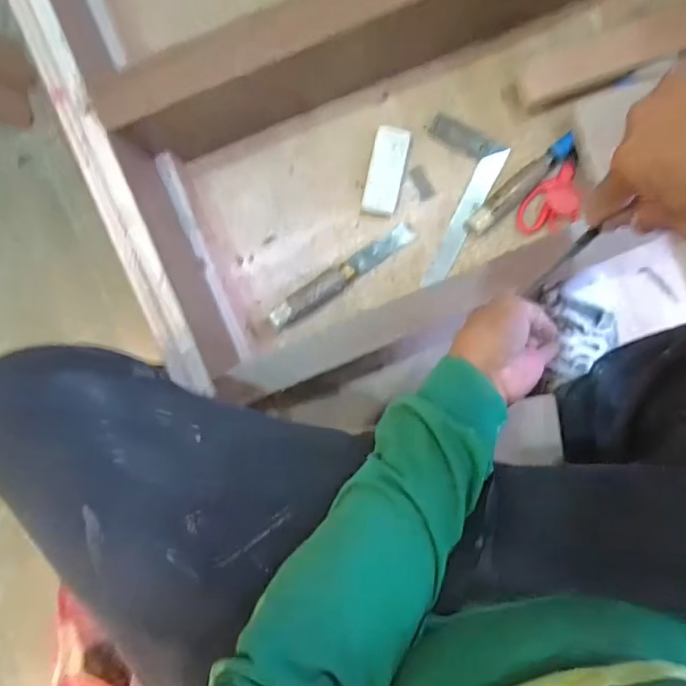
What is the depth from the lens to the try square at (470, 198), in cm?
64.3
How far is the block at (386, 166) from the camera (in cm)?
63.1
